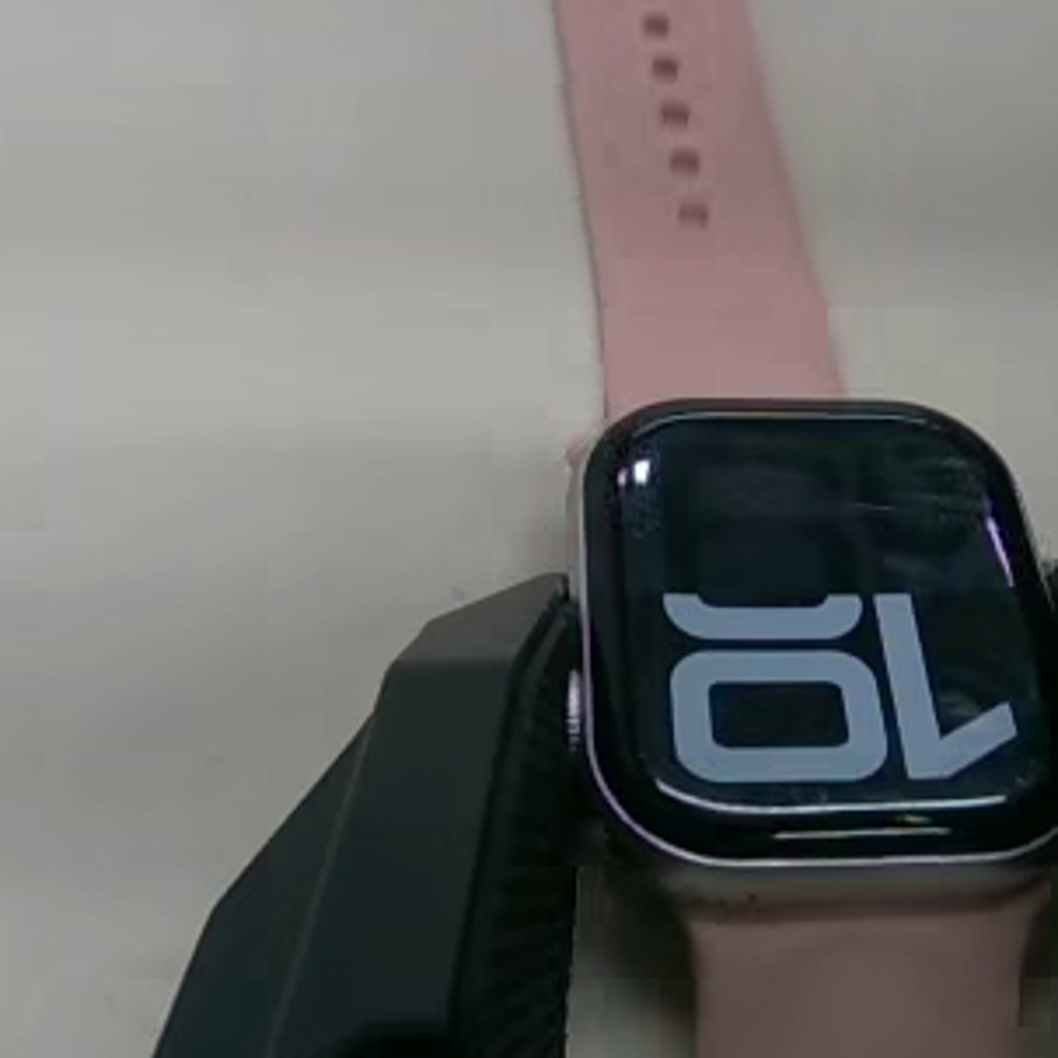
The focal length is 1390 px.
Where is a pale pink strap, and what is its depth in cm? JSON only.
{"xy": [710, 302], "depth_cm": 13.2}
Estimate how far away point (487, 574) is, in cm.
11.7
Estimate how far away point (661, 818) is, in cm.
8.3
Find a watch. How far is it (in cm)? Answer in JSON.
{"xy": [829, 728], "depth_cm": 8.8}
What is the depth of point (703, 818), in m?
0.083
